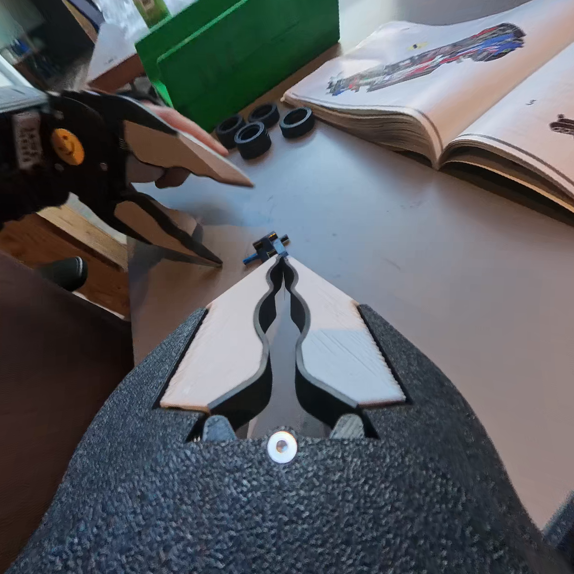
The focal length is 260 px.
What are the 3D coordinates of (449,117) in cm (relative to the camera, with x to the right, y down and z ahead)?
(13.0, -13.5, 20.3)

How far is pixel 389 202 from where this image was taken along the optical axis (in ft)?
0.723

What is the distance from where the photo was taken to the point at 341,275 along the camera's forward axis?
202 mm

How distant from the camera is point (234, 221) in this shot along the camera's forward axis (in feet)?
0.907

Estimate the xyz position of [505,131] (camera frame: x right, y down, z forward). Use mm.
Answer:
(146, -104, 171)

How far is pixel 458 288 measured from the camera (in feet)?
0.552

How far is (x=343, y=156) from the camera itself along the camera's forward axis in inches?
10.57

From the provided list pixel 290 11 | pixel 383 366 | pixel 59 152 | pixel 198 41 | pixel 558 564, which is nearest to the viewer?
pixel 383 366

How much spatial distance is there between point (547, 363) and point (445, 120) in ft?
0.608

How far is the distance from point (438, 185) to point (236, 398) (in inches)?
9.06

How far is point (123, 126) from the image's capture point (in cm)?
18.7

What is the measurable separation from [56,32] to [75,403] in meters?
7.217

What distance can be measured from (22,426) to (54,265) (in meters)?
0.352

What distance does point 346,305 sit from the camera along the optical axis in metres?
0.098

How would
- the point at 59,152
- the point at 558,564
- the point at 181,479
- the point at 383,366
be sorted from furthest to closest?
the point at 59,152 → the point at 558,564 → the point at 383,366 → the point at 181,479

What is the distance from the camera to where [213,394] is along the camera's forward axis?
6.6 cm

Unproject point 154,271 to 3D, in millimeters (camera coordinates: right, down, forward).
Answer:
(-147, -17, 281)

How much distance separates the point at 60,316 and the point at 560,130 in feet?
1.363

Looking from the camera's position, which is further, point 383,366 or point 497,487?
point 383,366

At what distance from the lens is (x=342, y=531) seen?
4.2 cm

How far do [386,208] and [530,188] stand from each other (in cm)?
9.0

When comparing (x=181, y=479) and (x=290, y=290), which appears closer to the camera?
(x=181, y=479)

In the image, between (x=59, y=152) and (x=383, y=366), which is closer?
(x=383, y=366)
